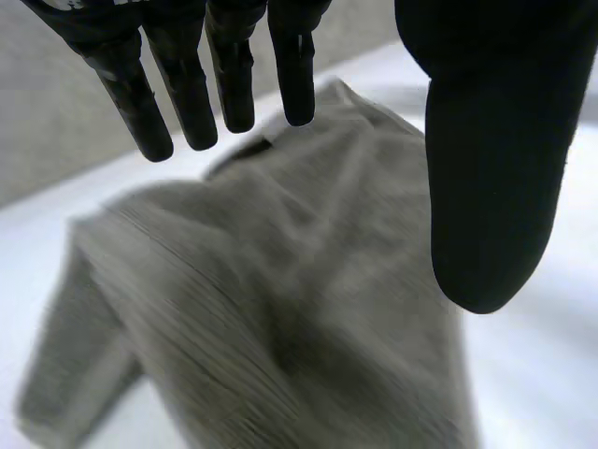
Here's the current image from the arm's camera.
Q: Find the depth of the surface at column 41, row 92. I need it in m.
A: approx. 0.635 m
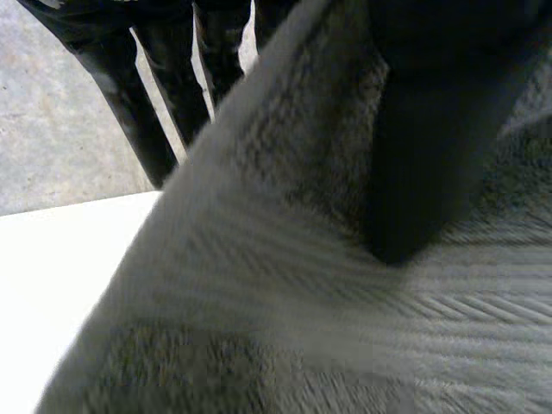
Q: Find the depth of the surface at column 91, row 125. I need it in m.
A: approx. 0.537 m
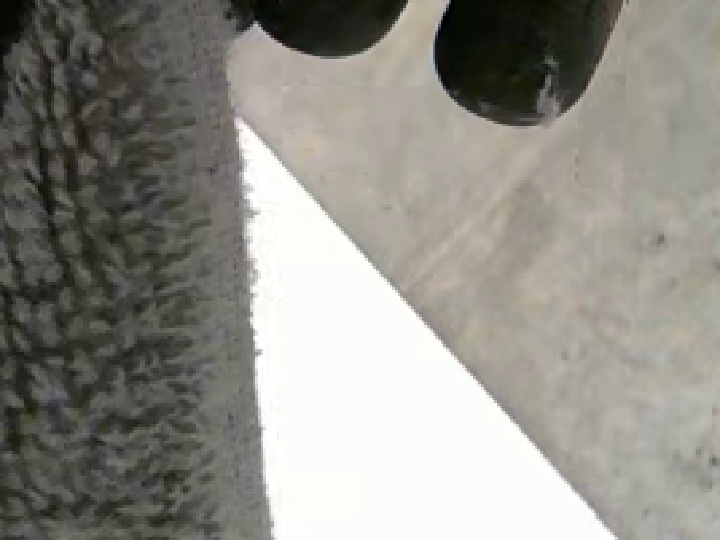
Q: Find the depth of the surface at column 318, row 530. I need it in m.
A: approx. 0.495 m
